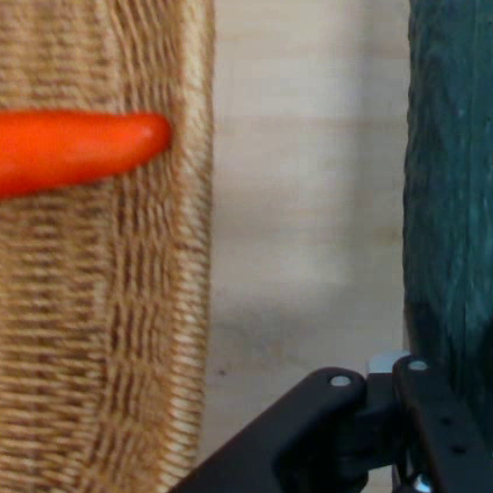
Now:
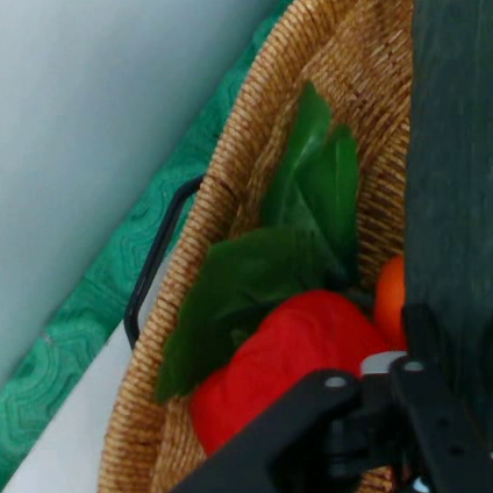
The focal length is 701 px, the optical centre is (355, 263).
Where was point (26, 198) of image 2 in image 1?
out of view
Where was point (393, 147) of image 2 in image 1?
out of view
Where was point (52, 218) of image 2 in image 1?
out of view
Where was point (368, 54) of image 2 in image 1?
out of view
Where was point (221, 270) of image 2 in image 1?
out of view
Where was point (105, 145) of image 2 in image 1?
out of view
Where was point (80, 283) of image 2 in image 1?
out of view
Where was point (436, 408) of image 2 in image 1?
on the gripper
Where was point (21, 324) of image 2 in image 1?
out of view
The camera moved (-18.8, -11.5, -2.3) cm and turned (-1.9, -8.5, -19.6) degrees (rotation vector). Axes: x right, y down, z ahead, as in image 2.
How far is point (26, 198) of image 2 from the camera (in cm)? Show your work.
Match in image 1: out of view, so can't triangulate
Depth: about 54.0 cm
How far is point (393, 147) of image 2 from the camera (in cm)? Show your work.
Match in image 1: out of view, so can't triangulate
Depth: about 31.8 cm
